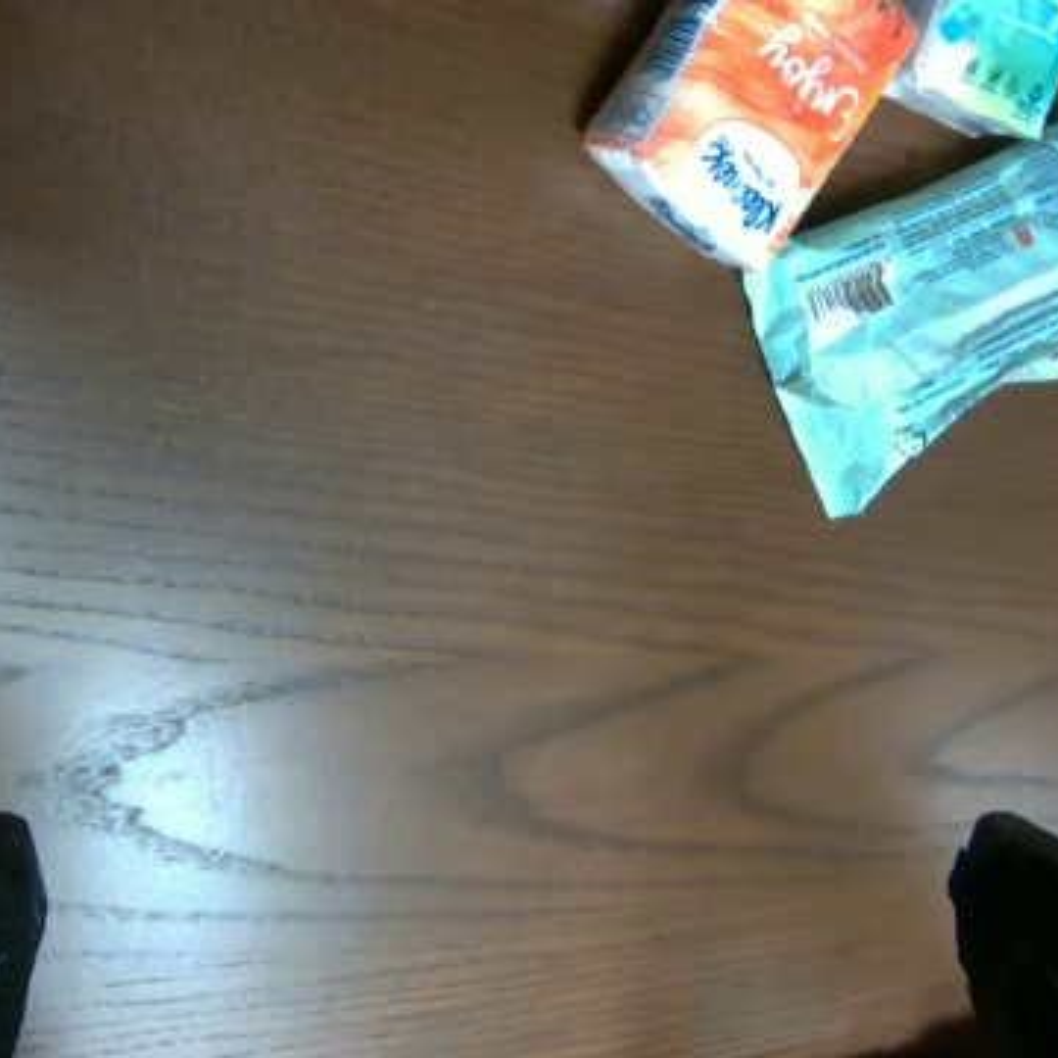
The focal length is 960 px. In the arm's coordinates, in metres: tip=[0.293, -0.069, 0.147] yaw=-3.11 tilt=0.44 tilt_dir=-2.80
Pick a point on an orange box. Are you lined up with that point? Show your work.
Orange box: pixel (753, 86)
Going straight down, the gripper lands at: (221, 477)
Error right in the picture ≈ 0.121 m
Error up in the picture ≈ 0.091 m
Picture right, in the arm's axes = (cos(yaw), sin(yaw)) = (cos(-3.11), sin(-3.11)) = (-1.000, -0.032)
Picture up, in the arm's axes = (-sin(yaw), cos(yaw)) = (0.032, -1.000)
Move = error right * picture right + error up * picture up = 0.121 * (-1.000, -0.032) + 0.091 * (0.032, -1.000) = (-0.118, -0.095) m
Goal = tip + move = (0.293, -0.069) + (-0.118, -0.095) = (0.175, -0.164) m
Distance to move = sqrt((-0.118)^2 + (-0.095)^2) = 0.151 m
Lined up (within 0.02 m)? 0.151 >= 0.02, so no
